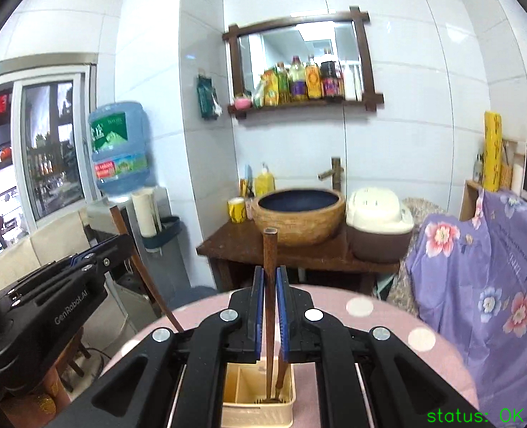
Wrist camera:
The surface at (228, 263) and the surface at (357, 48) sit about 117.6 cm from each other.
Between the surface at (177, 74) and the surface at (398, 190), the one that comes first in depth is the surface at (177, 74).
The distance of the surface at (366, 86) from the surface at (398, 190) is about 52.9 cm.
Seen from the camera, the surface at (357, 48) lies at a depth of 76.0 cm.
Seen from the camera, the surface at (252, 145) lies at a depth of 113.0 cm.
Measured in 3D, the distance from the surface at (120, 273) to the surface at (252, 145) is 96.2 cm.
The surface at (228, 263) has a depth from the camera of 88.6 cm.
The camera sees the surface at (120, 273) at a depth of 90.4 cm.
